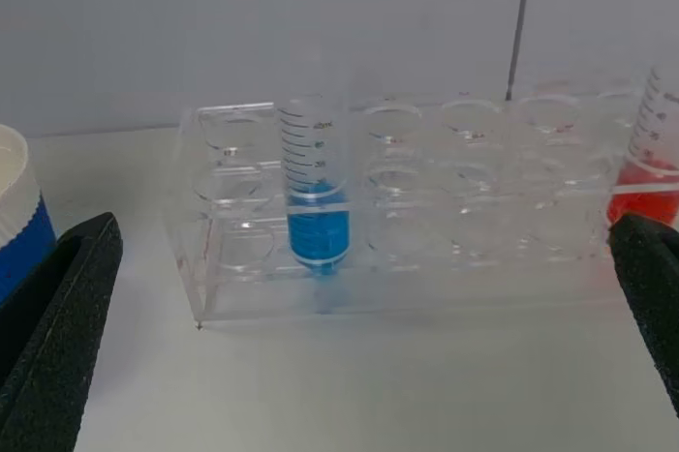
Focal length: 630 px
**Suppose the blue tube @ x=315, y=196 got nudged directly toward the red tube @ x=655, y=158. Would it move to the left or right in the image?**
Right.

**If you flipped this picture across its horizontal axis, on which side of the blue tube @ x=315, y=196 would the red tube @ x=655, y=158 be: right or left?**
Right.

